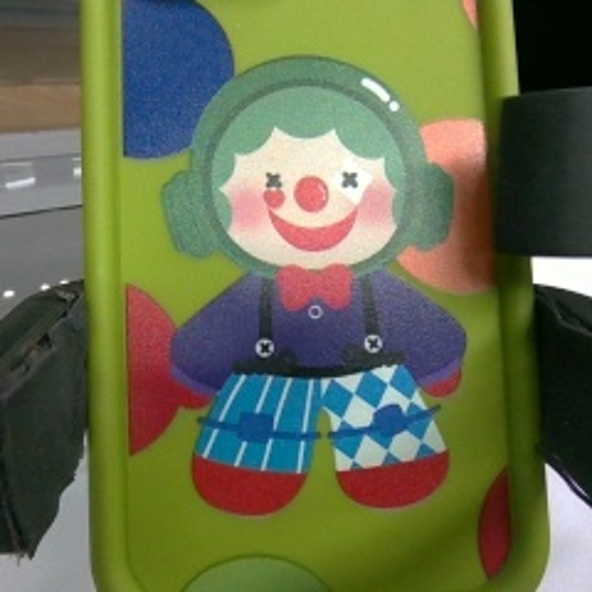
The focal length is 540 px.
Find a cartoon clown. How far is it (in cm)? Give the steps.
Position in the image: (312, 191)
Edge pixels: (301, 57), (323, 436)
Size in the image = sqrt((323 - 301)^2 + (436 - 57)^2) = 380 px
Physical size ≈ 6.0 cm
Distance = focal length * physical size / size in the image = 540 * 6.0 / 380 = 8.5 cm
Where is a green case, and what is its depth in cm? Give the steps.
Position in the image: (314, 462)
Edge pixels: (89, 298), (528, 290)
Size in the image = sqrt((528 - 89)^2 + (298 - 290)^2) = 439 px
Physical size ≈ 6.8 cm
Distance = focal length * physical size / size in the image = 540 * 6.8 / 439 = 8.4 cm
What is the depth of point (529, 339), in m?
0.084
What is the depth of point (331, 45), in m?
0.086
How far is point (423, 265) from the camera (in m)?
0.084
